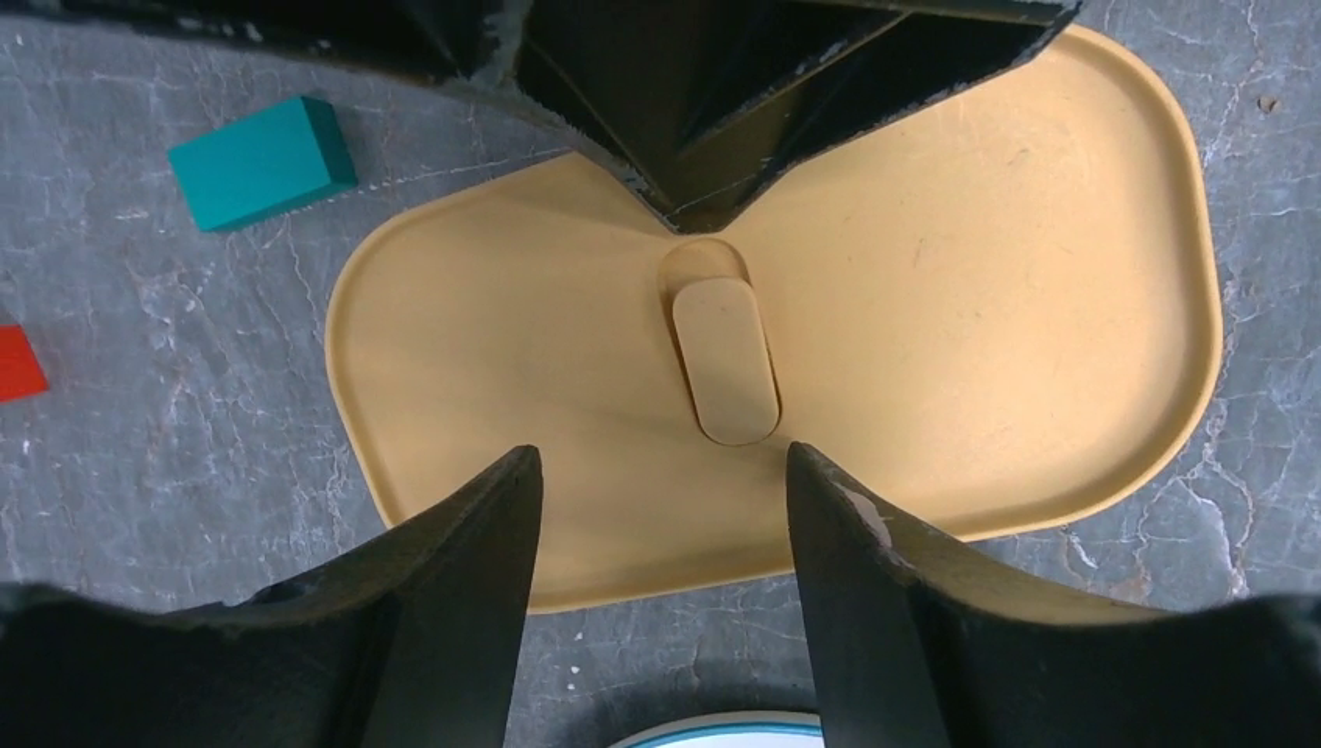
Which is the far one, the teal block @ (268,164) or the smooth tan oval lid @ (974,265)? teal block
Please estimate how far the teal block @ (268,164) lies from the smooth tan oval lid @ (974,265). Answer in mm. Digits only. 190
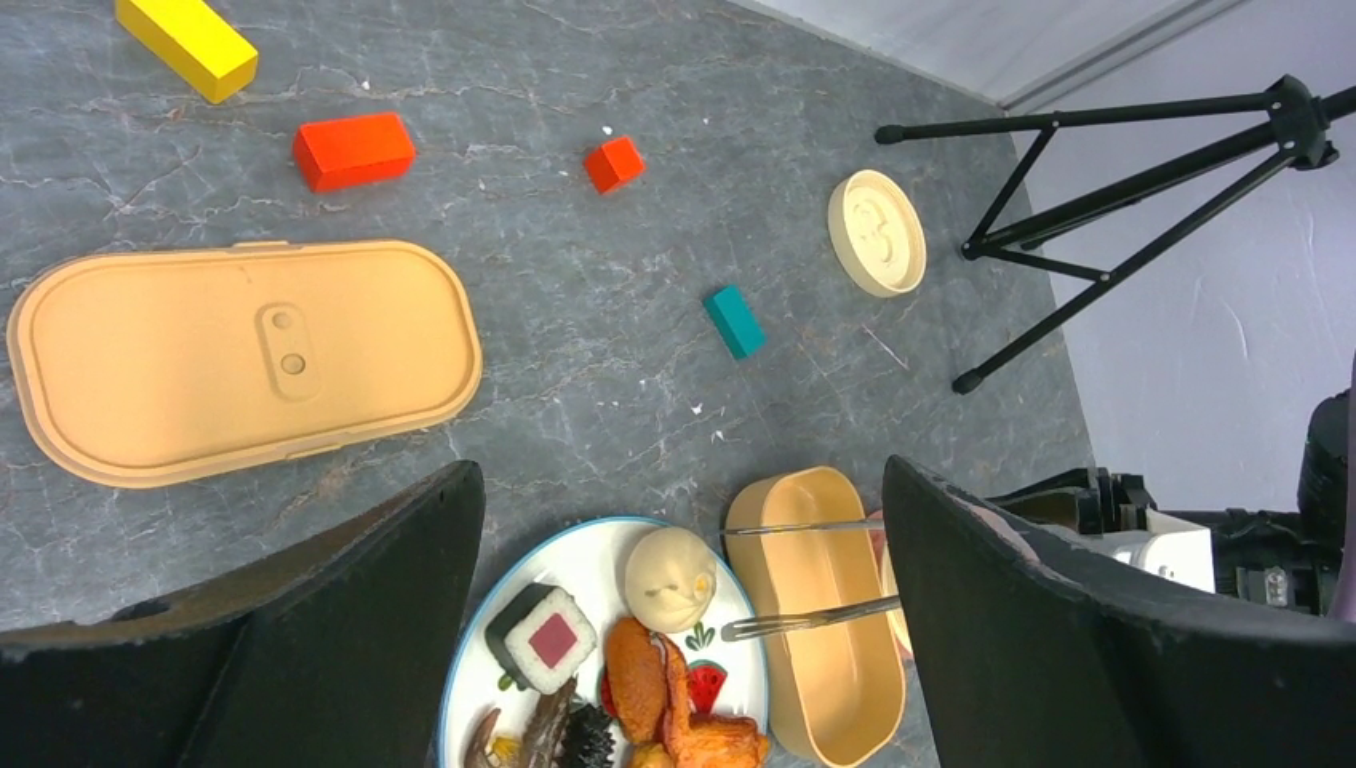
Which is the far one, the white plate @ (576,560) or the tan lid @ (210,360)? white plate
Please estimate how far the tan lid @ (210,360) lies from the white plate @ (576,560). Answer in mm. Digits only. 202
